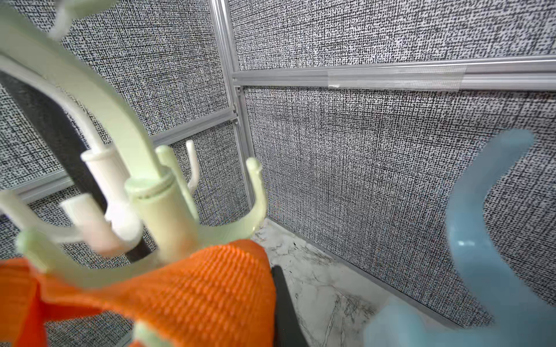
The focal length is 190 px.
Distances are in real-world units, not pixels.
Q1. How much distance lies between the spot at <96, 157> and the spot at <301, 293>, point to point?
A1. Approximately 21.5 in

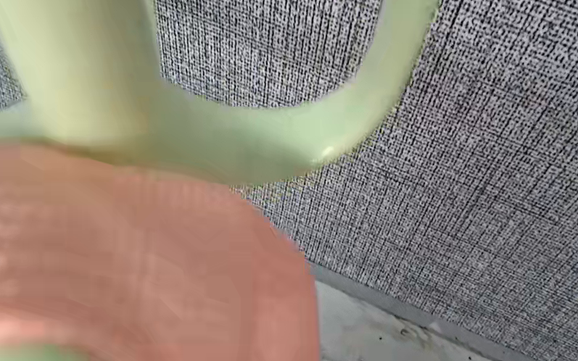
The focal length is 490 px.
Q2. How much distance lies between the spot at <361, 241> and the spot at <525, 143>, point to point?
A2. Approximately 8.5 in

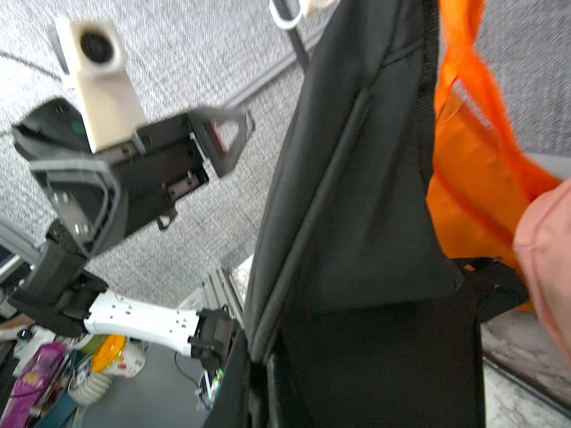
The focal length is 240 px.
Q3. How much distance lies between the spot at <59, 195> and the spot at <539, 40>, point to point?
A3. Approximately 29.6 in

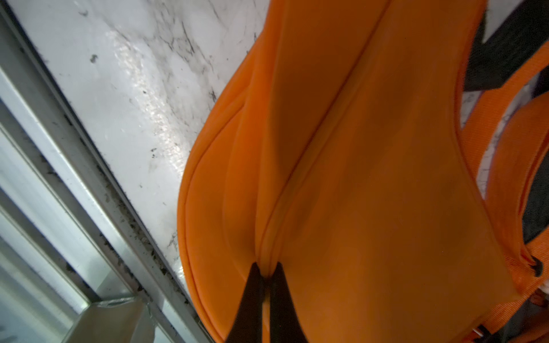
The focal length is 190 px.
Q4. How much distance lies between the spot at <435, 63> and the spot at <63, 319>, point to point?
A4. Approximately 11.4 in

